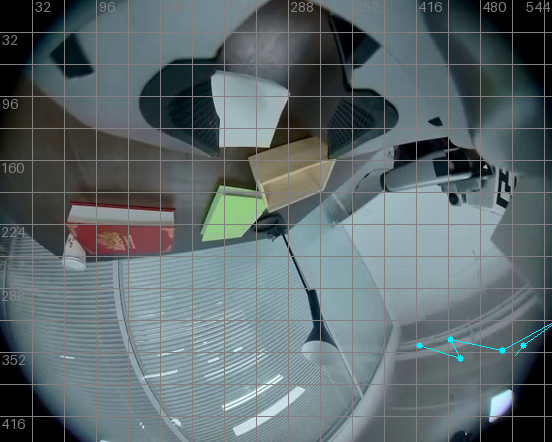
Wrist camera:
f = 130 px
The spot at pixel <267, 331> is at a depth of 563 mm.
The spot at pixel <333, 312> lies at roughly 838 mm from the camera.
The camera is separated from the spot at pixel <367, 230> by 1459 mm.
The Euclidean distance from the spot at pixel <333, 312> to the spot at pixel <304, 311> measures 313 mm.
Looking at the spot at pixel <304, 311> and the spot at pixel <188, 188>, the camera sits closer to the spot at pixel <188, 188>.
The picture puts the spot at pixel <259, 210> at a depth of 400 mm.
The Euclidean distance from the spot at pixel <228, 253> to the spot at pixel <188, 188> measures 532 mm.
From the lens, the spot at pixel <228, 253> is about 706 mm away.
